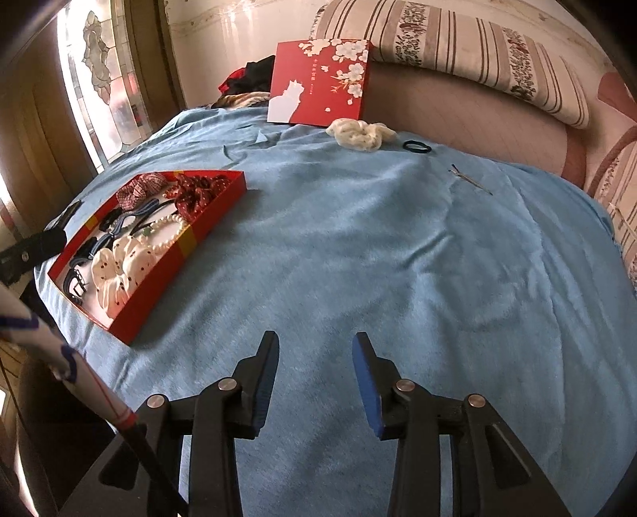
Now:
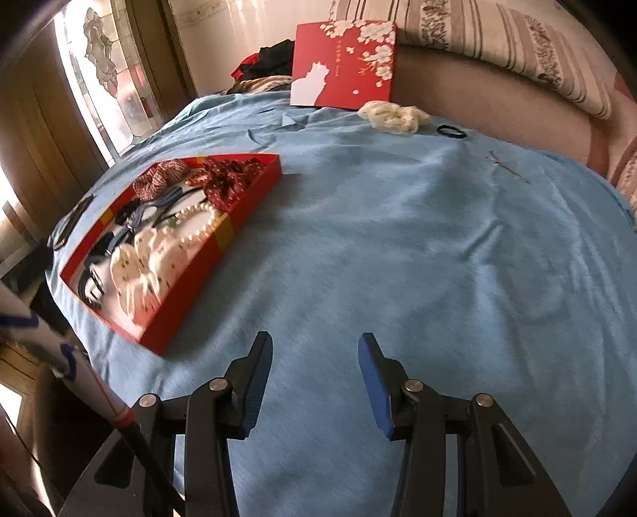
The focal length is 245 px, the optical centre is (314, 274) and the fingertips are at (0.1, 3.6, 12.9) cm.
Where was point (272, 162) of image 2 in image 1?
[236, 179]
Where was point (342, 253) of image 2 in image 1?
[285, 262]
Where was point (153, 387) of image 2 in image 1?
[120, 372]
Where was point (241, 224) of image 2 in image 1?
[203, 234]
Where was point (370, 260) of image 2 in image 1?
[310, 268]
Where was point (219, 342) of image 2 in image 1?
[174, 335]
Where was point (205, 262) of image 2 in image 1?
[169, 266]
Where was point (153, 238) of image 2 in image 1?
[128, 243]
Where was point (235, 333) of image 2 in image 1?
[187, 328]
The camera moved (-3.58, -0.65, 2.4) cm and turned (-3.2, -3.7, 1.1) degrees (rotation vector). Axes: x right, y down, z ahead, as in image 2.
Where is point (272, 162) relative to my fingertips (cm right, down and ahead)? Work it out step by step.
In image 1: (236, 179)
Lens distortion: too large to triangulate
Depth ≈ 26.4 cm
Right of the camera ≈ -4.9 cm
Down from the camera ≈ -13.2 cm
Offset = (right, down, depth) - fingertips = (-4.9, -13.2, 26.4) - (0.1, 3.6, 12.9) = (-5.0, -16.8, 13.5) cm
Is that point where the fingertips would close? no
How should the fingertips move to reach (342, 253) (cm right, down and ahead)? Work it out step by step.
In image 1: (285, 262)
Lens distortion: small
With the camera's turn undone = (285, 262) rotated by (3.2, 3.7, -1.1) degrees = (301, 249)
Parallax in x = 301 - 342 = -41 px
Pixels from centre = 301 - 314 = -13 px
Depth = (focal length · move right - pixels from centre · move ahead) / parallax = (245 · (-3.58) - (-13) · 2.4) / (-41) = (-877.1 - (-31.2)) / (-41) = -845.9 / (-41) = 20.6 cm
Right of the camera = (x - centre x) · depth / focal length = (342 - 314) · 20.6 / 245 = 2.4 cm
Down from the camera = (y - centre y) · depth / focal length = (253 - 274) · 20.6 / 245 = -1.8 cm
Offset = (right, down, depth) - fingertips = (2.4, -1.8, 20.6) - (0.1, 3.6, 12.9) = (2.3, -5.4, 7.7) cm
Is that point where the fingertips would close? no
